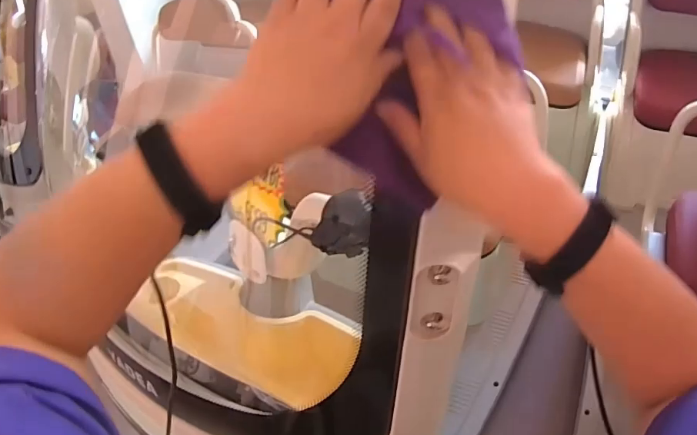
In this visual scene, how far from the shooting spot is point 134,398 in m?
0.66

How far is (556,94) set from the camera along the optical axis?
132.4 cm

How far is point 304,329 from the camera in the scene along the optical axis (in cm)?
76.6

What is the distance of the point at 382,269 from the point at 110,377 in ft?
1.90

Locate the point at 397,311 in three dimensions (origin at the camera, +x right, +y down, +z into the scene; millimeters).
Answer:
(43, 86, 422)

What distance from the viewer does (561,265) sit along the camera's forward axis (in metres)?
0.28

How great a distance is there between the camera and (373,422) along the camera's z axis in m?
0.50

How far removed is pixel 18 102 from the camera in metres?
1.10

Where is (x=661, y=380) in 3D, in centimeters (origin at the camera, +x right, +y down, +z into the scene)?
(20.9, 12.1, 25.9)

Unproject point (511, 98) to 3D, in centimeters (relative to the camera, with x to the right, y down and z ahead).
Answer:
(11.1, -7.9, 30.0)

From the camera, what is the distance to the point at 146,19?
7.002 feet

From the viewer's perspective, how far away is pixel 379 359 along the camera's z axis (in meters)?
0.45

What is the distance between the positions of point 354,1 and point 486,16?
0.10 metres

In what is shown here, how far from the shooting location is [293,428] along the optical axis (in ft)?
2.49
